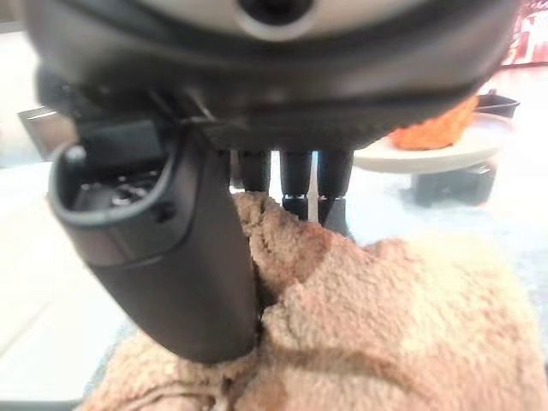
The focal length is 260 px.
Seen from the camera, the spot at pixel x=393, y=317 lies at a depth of 7.5 cm.
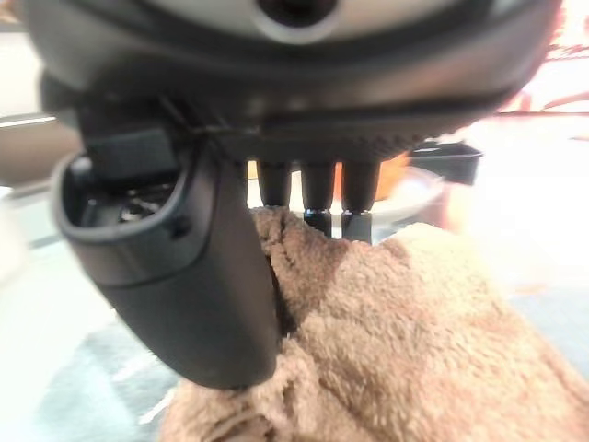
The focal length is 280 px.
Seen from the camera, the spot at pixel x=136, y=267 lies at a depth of 5.0 cm.
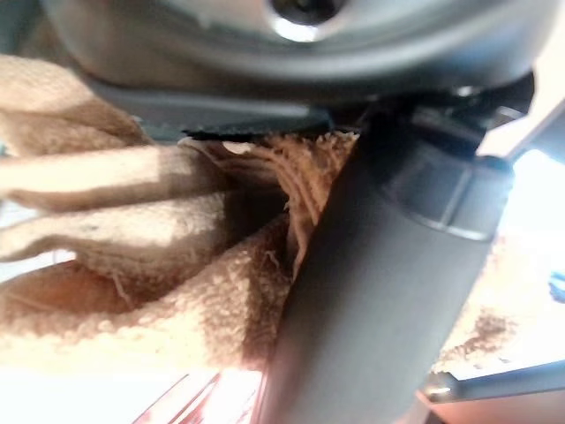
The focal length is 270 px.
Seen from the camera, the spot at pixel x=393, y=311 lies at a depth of 6.2 cm.
